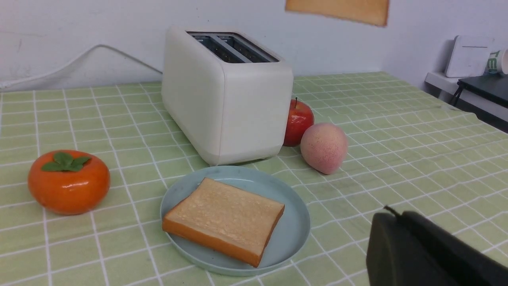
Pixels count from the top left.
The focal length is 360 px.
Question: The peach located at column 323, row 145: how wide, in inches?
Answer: roughly 2.9 inches

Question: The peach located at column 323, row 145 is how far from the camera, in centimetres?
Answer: roughly 54.9 centimetres

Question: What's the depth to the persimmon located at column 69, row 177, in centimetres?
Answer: roughly 38.8 centimetres

